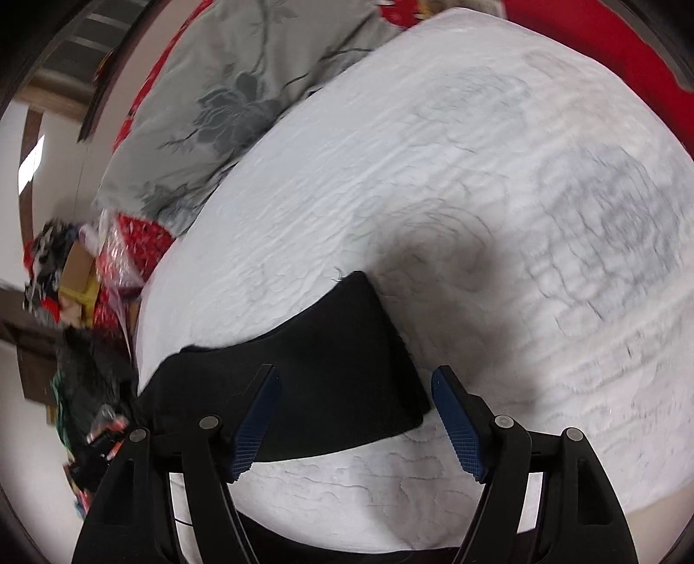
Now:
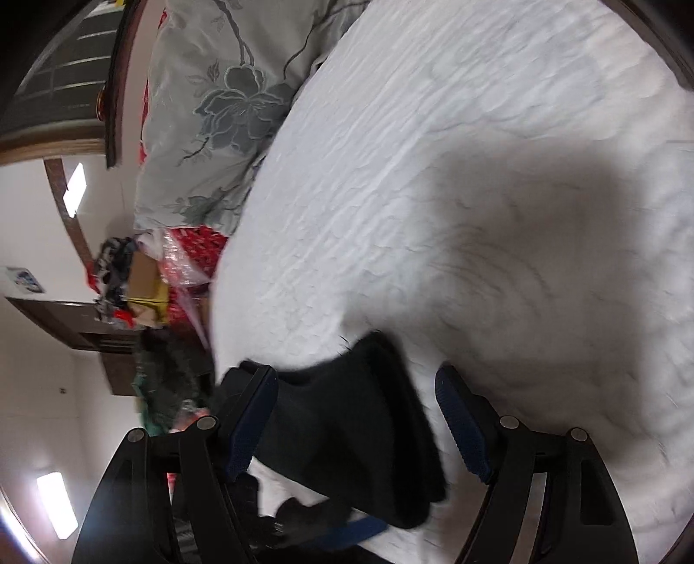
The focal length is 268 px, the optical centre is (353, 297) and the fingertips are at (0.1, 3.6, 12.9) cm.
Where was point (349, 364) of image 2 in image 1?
[341, 294]
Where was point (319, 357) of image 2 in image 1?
[286, 317]
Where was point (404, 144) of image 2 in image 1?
[389, 153]
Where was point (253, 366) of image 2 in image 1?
[200, 350]
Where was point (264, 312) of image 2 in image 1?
[223, 291]
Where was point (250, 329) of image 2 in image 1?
[199, 313]
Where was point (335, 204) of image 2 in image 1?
[320, 193]
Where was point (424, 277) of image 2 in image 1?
[400, 232]
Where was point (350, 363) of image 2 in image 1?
[343, 293]
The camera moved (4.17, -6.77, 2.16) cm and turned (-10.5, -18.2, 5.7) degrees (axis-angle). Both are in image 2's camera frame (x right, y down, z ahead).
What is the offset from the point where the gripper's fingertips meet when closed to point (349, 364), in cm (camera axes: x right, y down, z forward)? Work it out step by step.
Match in image 1: (341, 294)
Lens distortion: small
With the camera's turn undone = (341, 294) rotated by (10.5, 18.2, -5.7) degrees = (426, 240)
Shift in y = 240 − 364 = -124 px
Pixels from centre = 240 − 297 = -57 px
Depth = (focal length × move down − pixels from centre × move ahead) / shift = (268 × (-6.77) − (-57) × 2.16) / (-124) = (-1814.36 − (-123.12)) / (-124) = -1691.24 / (-124) = 13.6 cm
Right of the camera = (x − centre x) × depth / focal length = (349 − 353) × 13.6 / 268 = -0.2 cm
Down from the camera = (y − centre y) × depth / focal length = (364 − 297) × 13.6 / 268 = 3.4 cm
Offset = (right, down, depth) − fingertips = (-0.2, 3.4, 13.6) − (0.1, 3.6, 12.9) = (-0.3, -0.2, 0.7) cm
Would the fingertips close on that exact spot? maybe
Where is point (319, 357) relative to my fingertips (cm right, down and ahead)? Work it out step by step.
Match in image 1: (286, 317)
Lens distortion: small
With the camera's turn undone = (286, 317) rotated by (10.5, 18.2, -5.7) degrees = (372, 270)
Shift in y = 270 − 357 = -87 px
Pixels from centre = 270 − 297 = -27 px
Depth = (focal length × move down − pixels from centre × move ahead) / shift = (268 × (-6.77) − (-27) × 2.16) / (-87) = (-1814.36 − (-58.32)) / (-87) = -1756.04 / (-87) = 20.2 cm
Right of the camera ≈ -2.7 cm
Down from the camera ≈ 4.6 cm
Offset = (right, down, depth) − fingertips = (-2.7, 4.6, 20.2) − (0.1, 3.6, 12.9) = (-2.8, 1.0, 7.3) cm
Would the fingertips close on that exact spot? no
